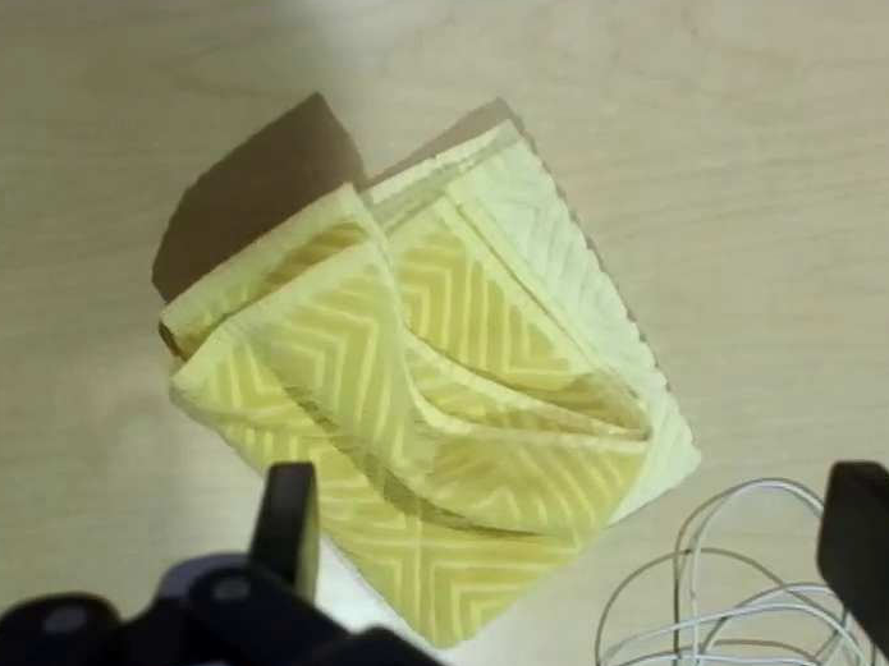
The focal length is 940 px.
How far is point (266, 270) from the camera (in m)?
0.393
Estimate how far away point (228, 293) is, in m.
0.398
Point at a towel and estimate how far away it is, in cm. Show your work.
Pixel: (408, 343)
Edge pixels: (305, 208), (567, 561)
Size in pixels = sqrt((567 - 305)^2 + (561 - 208)^2) = 440 px
Actual size: about 20.8 cm
Depth = focal length * actual size / size in pixels = 940 * 20.8 / 440 = 44.4 cm
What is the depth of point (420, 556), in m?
0.447
